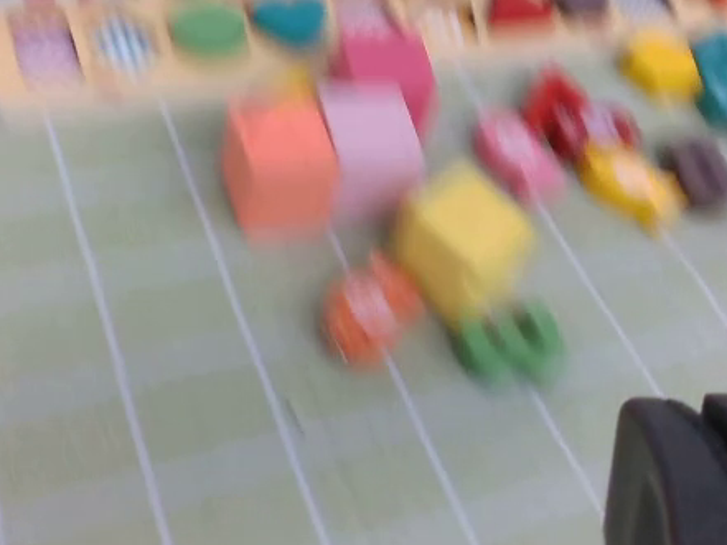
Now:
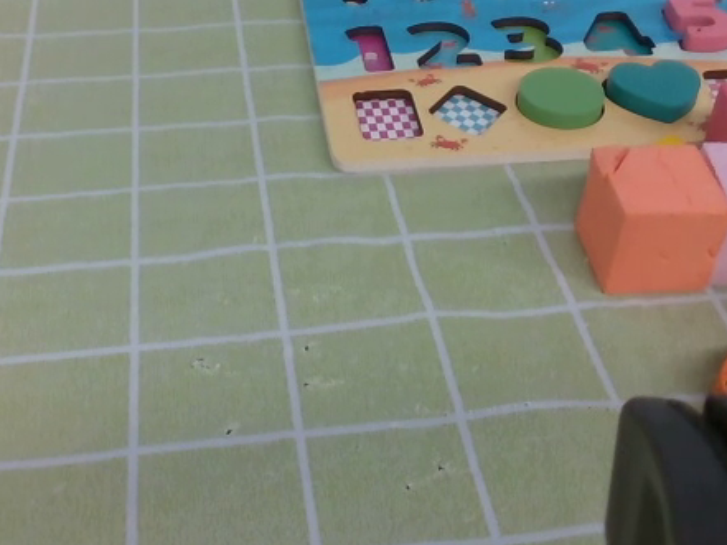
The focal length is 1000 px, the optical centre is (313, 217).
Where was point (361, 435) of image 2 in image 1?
[29, 392]
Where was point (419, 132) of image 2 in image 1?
[76, 60]
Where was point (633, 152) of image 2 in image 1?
[262, 108]
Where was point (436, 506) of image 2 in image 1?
[95, 449]
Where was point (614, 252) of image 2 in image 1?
[247, 201]
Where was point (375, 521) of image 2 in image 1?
[43, 470]
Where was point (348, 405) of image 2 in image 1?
[16, 365]
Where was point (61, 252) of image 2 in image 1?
out of view
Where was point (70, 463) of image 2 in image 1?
out of view
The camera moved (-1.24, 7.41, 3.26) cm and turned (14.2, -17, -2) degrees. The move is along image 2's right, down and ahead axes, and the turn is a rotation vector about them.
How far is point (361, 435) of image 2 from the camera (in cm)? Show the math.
In image 1: (29, 392)
Lens distortion: small
With the camera's turn undone = (29, 392) rotated by (-14.2, 17, 2) degrees = (314, 648)
Shift in y = 648 - 435 = 213 px
Pixels from centre = 648 - 217 = 431 px
Depth = (focal length · move down - pixels from centre · move ahead) / shift = (1000 · 7.41 - 431 · 3.26) / 213 = (7410 - 1405.06) / 213 = 6004.94 / 213 = 28.2 cm
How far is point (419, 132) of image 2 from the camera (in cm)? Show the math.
In image 1: (76, 60)
Lens distortion: small
With the camera's turn undone = (76, 60) rotated by (-14.2, 17, 2) degrees = (380, 309)
Shift in y = 309 - 132 = 177 px
Pixels from centre = 309 - 217 = 92 px
Depth = (focal length · move down - pixels from centre · move ahead) / shift = (1000 · 7.41 - 92 · 3.26) / 177 = (7410 - 299.92) / 177 = 7110.08 / 177 = 40.2 cm
